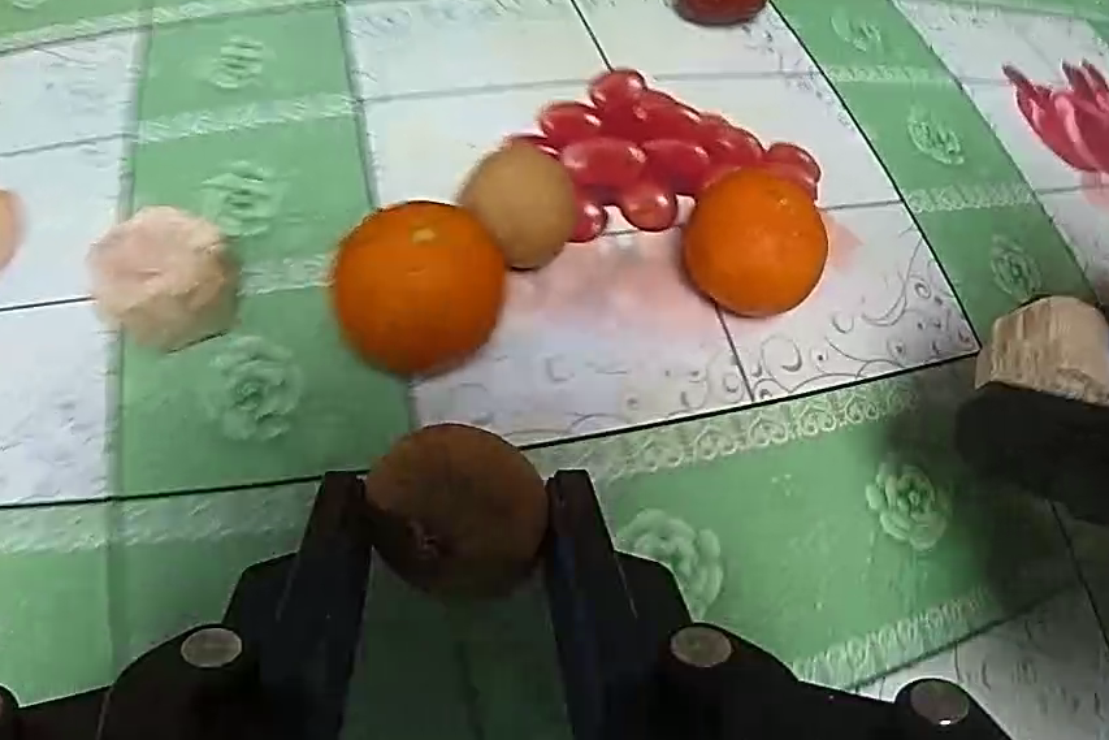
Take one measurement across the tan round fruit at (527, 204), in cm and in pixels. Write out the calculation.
Physical size ≈ 2.4 cm
Edges: (486, 154), (563, 248)
Size in pixels = √((563 - 486)² + (248 - 154)²) = 122 px
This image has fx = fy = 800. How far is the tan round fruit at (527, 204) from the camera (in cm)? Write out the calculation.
Distance from the camera = focal length · physical size / size in pixels = 800 · 2.4 / 122 = 15.7 cm
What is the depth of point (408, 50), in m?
0.21
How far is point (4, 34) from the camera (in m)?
0.21
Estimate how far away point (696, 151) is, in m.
0.19
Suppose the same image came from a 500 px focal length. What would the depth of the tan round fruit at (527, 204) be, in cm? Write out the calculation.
Distance from the camera = focal length · physical size / size in pixels = 500 · 2.4 / 122 = 9.8 cm
